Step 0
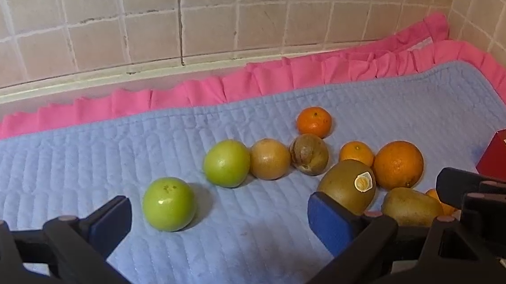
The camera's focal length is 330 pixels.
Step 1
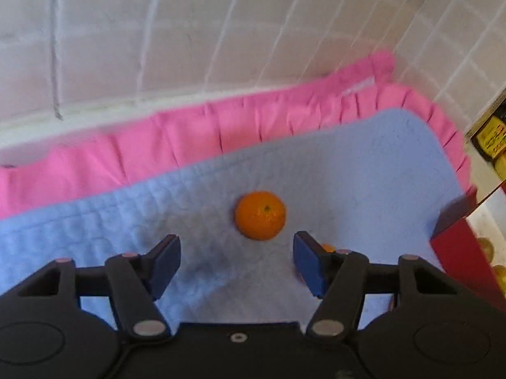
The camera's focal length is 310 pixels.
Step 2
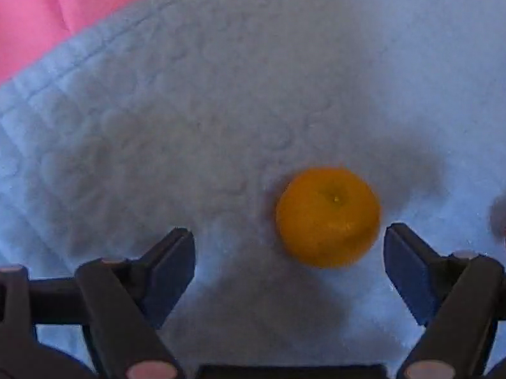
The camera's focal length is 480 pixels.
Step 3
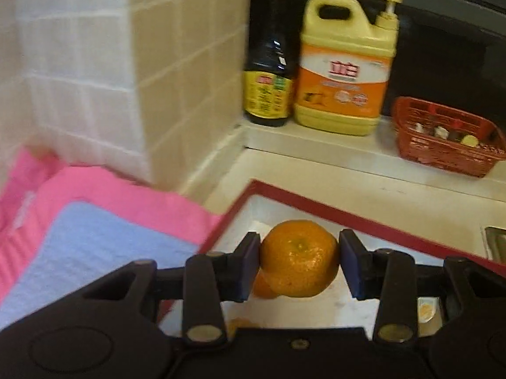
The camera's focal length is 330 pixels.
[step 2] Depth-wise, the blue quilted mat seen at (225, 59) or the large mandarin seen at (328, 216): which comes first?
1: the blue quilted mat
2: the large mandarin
2

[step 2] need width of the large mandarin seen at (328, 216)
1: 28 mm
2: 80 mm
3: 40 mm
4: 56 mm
3

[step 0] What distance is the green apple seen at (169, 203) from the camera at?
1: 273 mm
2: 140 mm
1

